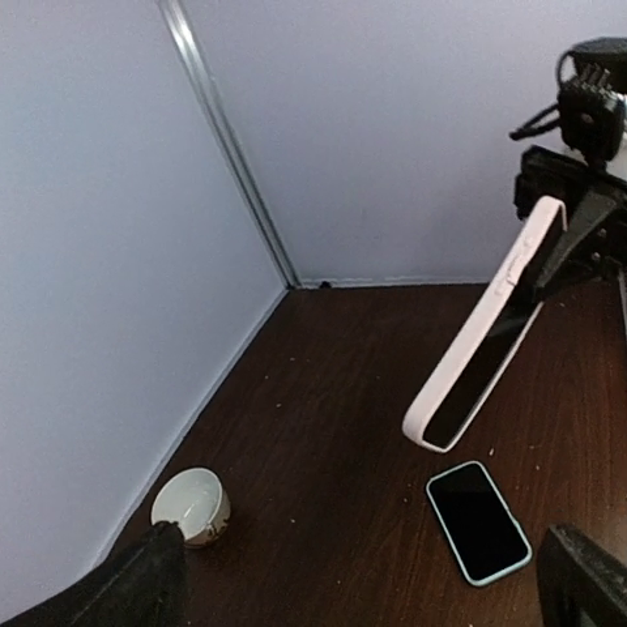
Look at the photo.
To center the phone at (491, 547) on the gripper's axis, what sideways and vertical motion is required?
To center the phone at (491, 547) on the tool axis, the gripper moves 14.0 cm right and 30.5 cm down.

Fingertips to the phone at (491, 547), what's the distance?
The gap from the gripper tips to the phone at (491, 547) is around 40.4 cm.

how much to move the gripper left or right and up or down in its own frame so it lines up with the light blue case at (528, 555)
In the gripper frame, pointing the fingers straight at the light blue case at (528, 555) calls for a shift of 17.6 cm right and 29.9 cm down.

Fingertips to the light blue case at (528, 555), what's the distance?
The gap from the gripper tips to the light blue case at (528, 555) is around 40.2 cm.

